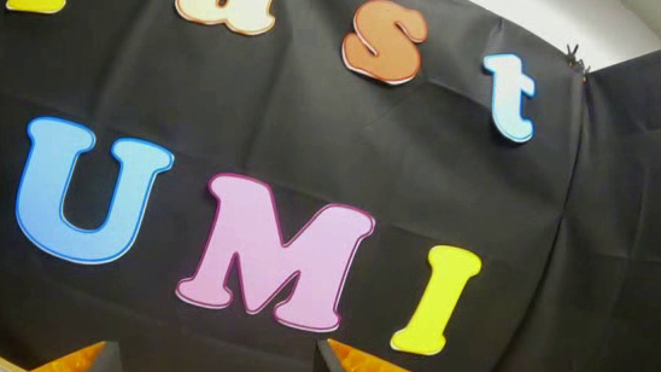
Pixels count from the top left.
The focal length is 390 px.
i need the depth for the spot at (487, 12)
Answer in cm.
Approximately 102.2 centimetres.
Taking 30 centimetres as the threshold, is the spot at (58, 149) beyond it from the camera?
Yep.
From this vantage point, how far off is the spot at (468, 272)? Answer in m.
Approximately 0.909 metres.
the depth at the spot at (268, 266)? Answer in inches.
Approximately 29.9 inches.
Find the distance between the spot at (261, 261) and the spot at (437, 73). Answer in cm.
Approximately 66.4 centimetres.
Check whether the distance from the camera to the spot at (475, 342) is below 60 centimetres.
Nope.
